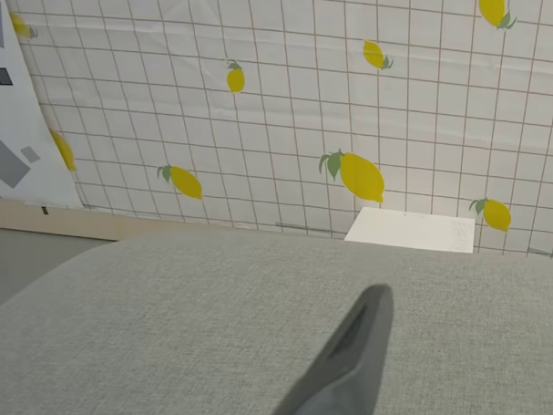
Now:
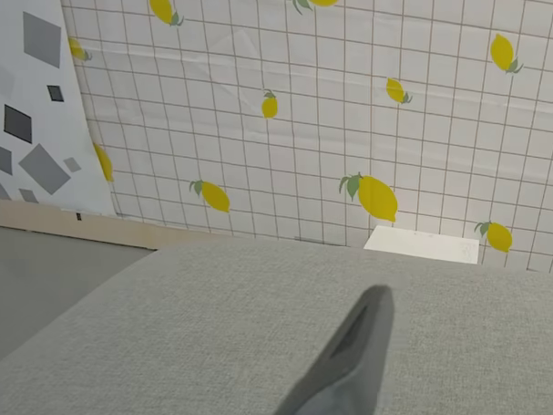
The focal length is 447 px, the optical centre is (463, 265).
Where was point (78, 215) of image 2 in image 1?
[44, 209]
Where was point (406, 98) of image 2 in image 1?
[387, 63]
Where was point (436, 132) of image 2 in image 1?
[422, 100]
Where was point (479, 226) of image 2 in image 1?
[474, 204]
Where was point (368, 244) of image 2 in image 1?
[354, 229]
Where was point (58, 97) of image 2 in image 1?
[6, 80]
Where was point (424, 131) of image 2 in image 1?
[409, 100]
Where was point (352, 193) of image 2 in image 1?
[333, 173]
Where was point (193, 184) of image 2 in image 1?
[161, 170]
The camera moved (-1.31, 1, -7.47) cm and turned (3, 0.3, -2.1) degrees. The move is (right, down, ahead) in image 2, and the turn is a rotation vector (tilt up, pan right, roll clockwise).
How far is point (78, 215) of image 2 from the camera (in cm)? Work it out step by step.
In image 1: (44, 209)
Lens distortion: too large to triangulate
Depth ≈ 98.3 cm
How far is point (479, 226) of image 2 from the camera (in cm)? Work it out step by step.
In image 1: (474, 204)
Lens distortion: small
Without the rotation = (474, 204) rotated by (-3, -0.3, 2.1) degrees = (473, 228)
Disparity in x = 473 − 479 = -6 px, too small to triangulate
Depth ≈ 93.1 cm
